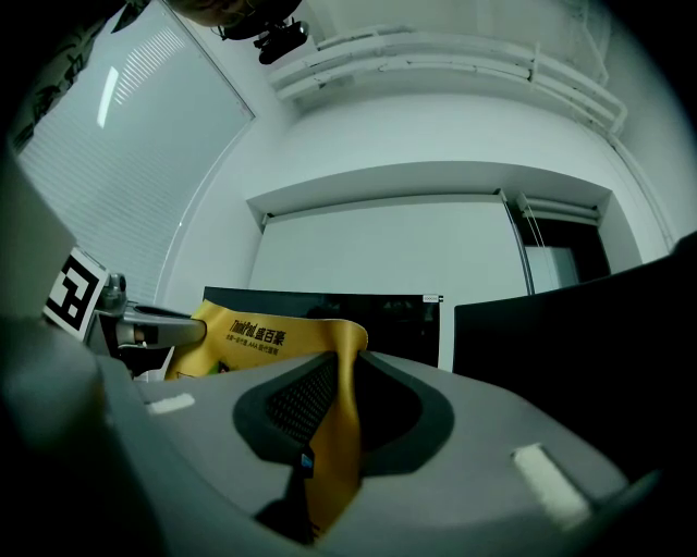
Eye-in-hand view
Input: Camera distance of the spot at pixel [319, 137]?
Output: Looks like 842 millimeters.
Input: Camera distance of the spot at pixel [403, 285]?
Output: Looks like 573 millimeters.
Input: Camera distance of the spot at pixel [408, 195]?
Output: Looks like 692 millimeters.
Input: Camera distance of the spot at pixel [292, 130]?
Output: Looks like 1052 millimeters.
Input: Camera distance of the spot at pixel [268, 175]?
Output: Looks like 845 millimeters.
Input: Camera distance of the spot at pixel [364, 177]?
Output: Looks like 647 millimeters.
